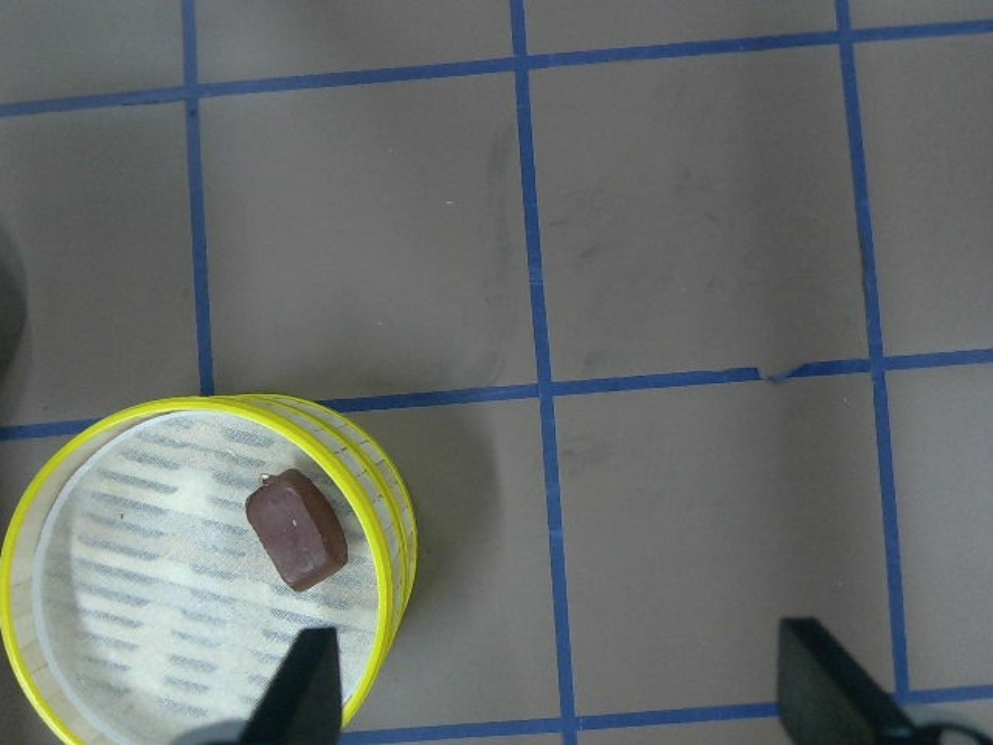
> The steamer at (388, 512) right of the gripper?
No
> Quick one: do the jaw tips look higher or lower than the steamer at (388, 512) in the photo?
Lower
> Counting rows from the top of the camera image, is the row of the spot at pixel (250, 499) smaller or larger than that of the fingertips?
Smaller
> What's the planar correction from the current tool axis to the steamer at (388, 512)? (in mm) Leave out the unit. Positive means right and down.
-81, 53
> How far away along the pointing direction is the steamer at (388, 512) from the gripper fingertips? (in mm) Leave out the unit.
273
